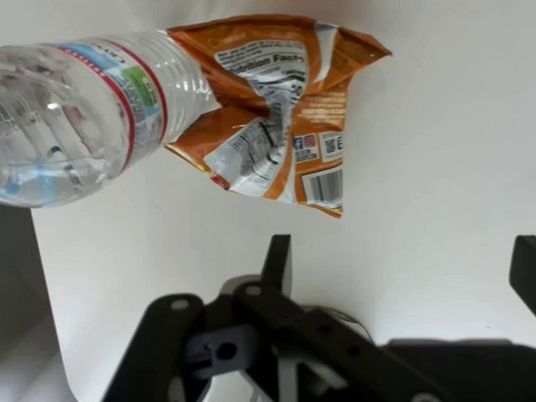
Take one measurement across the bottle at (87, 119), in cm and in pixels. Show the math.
Real size: about 6.3 cm
Opposite edges: (79, 40), (95, 190)
Size in pixels = sqrt((95 - 79)^2 + (190 - 40)^2) = 151 px
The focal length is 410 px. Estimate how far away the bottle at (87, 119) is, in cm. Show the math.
Distance = focal length * real size / size in pixels = 410 * 6.3 / 151 = 17.1 cm
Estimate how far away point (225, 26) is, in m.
0.23
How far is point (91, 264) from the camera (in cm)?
38.8
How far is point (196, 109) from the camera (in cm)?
26.0
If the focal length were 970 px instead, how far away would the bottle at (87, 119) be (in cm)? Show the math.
Distance = focal length * real size / size in pixels = 970 * 6.3 / 151 = 40.5 cm
